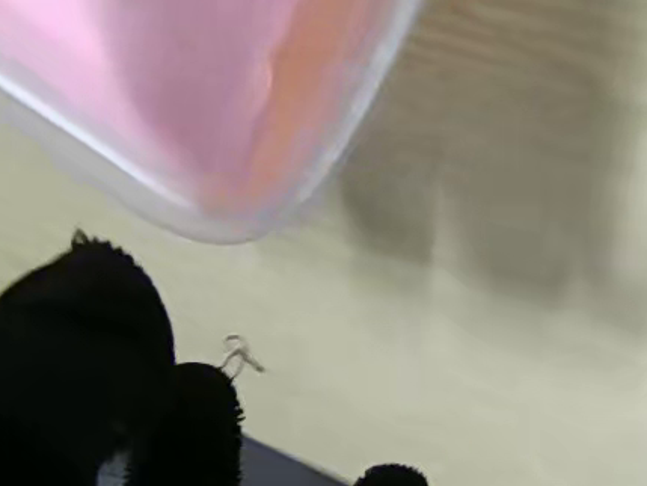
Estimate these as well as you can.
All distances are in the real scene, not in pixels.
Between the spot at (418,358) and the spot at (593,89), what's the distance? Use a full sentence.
The estimated distance from the spot at (593,89) to the spot at (418,358) is 11.3 cm.
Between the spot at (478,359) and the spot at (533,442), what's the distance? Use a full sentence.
The estimated distance from the spot at (533,442) to the spot at (478,359) is 4.0 cm.
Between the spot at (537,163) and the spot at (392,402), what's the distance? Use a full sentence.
The estimated distance from the spot at (392,402) to the spot at (537,163) is 12.3 cm.
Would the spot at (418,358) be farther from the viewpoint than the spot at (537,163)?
Yes.
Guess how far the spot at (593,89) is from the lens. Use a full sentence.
From the lens, the spot at (593,89) is about 16.8 cm away.
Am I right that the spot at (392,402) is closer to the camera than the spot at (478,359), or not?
No.
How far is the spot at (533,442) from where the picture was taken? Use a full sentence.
From the viewpoint of this photo, the spot at (533,442) is 26.0 cm away.
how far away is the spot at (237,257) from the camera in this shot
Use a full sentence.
From where the picture was taken, the spot at (237,257) is about 26.6 cm away.
